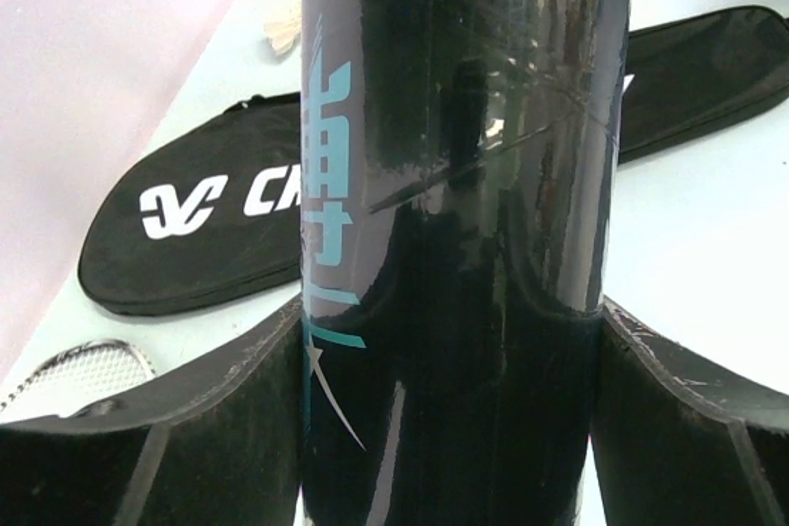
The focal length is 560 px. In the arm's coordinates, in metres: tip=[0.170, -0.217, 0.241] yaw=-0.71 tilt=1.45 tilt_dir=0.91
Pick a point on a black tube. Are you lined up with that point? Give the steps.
Black tube: pixel (466, 17)
Spot straight below the gripper: (453, 302)
Error right in the picture ≈ 0.033 m
Error up in the picture ≈ 0.012 m
Picture right, in the arm's axes = (cos(yaw), sin(yaw)) = (cos(-0.71), sin(-0.71)) = (0.758, -0.652)
Picture up, in the arm's axes = (-sin(yaw), cos(yaw)) = (0.652, 0.758)
Move = error right * picture right + error up * picture up = 0.033 * (0.758, -0.652) + 0.012 * (0.652, 0.758) = (0.033, -0.012) m
Target = tip + move = (0.170, -0.217) + (0.033, -0.012) = (0.203, -0.229) m
Distance to move = sqrt(0.033^2 + (-0.012)^2) = 0.035 m
Lined up (within 0.02 m)? 0.035 >= 0.02, so no
